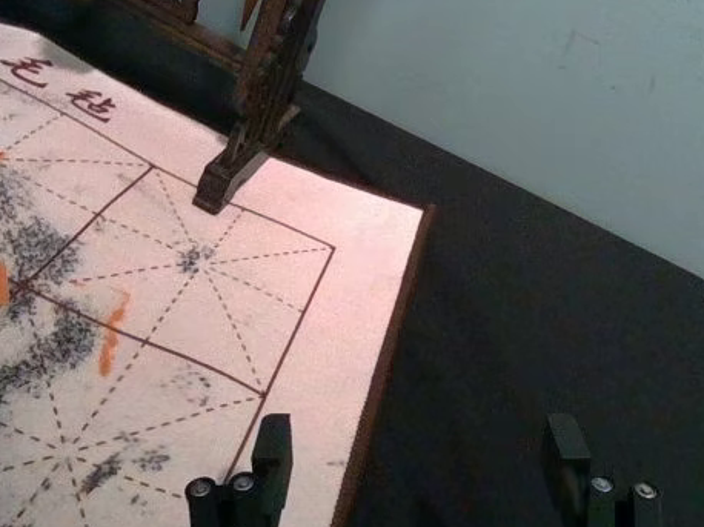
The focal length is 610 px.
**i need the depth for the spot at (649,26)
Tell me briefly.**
It's about 14.2 inches away.

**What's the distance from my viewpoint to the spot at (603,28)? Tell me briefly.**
Its depth is about 14.4 inches.

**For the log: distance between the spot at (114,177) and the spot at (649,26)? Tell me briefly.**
~12.7 inches

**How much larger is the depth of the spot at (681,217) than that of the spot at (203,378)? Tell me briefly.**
The spot at (681,217) is 7.7 inches farther back.

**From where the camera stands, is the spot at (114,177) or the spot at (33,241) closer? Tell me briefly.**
Pretty sure it's the spot at (33,241).

